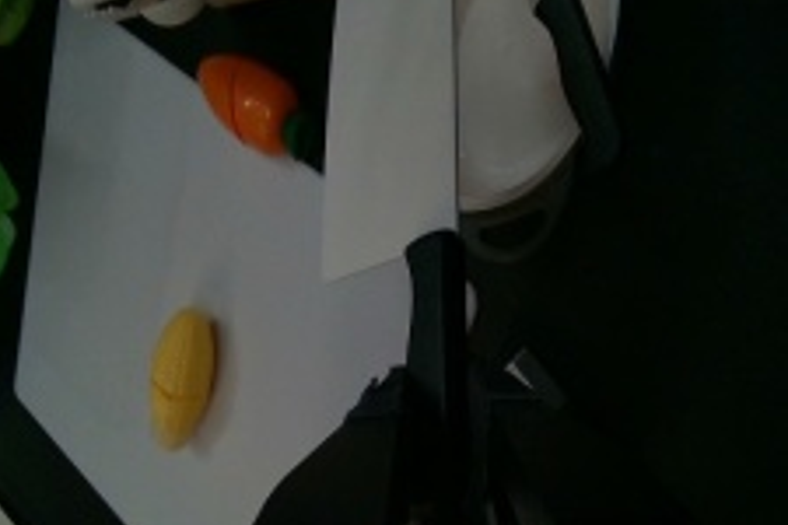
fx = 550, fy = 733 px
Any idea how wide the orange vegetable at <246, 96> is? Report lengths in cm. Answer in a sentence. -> The breadth of the orange vegetable at <246, 96> is about 3.8 cm.
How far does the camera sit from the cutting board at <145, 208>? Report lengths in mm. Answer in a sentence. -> The cutting board at <145, 208> lies at roughly 396 mm from the camera.
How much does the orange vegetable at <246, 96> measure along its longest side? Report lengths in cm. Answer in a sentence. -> End to end, the orange vegetable at <246, 96> spans about 5.9 cm.
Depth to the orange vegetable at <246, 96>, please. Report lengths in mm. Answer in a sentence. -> The orange vegetable at <246, 96> sits 309 mm from the camera.
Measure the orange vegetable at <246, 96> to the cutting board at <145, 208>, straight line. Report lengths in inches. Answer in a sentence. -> The segment joining the orange vegetable at <246, 96> and the cutting board at <145, 208> has a length of 5.4 in.
